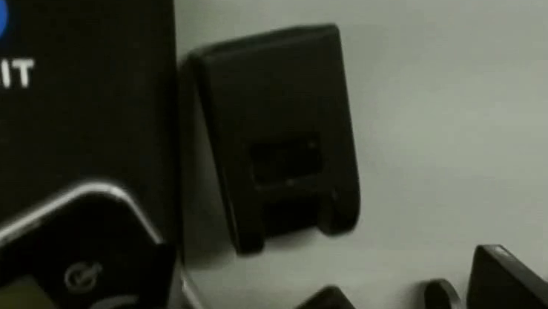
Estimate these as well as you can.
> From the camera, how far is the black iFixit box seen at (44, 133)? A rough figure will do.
17 centimeters
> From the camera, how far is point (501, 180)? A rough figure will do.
25 centimeters
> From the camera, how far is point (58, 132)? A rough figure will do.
18 centimeters
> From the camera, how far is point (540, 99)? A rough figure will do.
25 centimeters
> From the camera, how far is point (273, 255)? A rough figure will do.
24 centimeters
